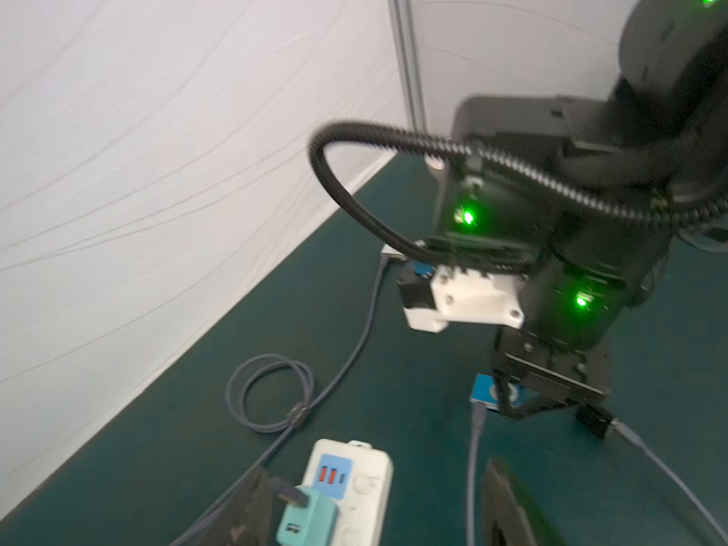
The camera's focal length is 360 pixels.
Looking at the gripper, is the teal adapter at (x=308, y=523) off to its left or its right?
left
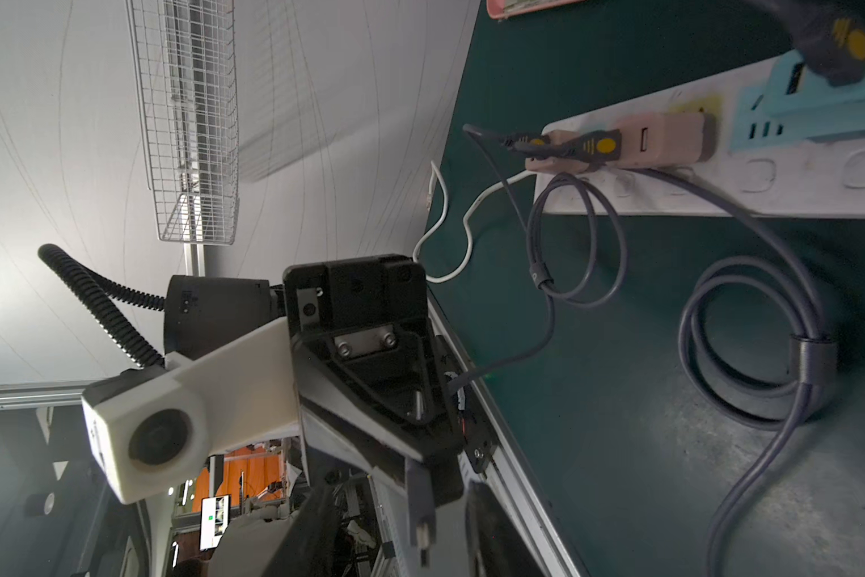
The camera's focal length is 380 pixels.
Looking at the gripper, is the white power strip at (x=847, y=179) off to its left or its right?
right
